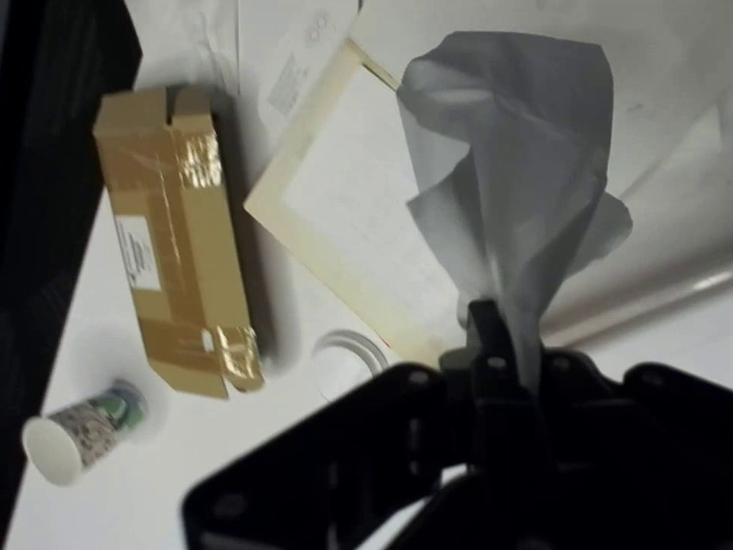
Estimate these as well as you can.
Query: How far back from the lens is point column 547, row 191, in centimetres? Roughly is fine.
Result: 15
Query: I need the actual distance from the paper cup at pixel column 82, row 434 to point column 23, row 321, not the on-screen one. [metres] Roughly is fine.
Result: 1.56
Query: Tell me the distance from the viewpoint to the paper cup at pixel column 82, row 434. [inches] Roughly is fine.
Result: 25
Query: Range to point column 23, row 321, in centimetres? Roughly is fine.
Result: 194
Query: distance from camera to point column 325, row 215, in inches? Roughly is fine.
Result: 19
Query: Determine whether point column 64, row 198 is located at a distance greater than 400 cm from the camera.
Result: no
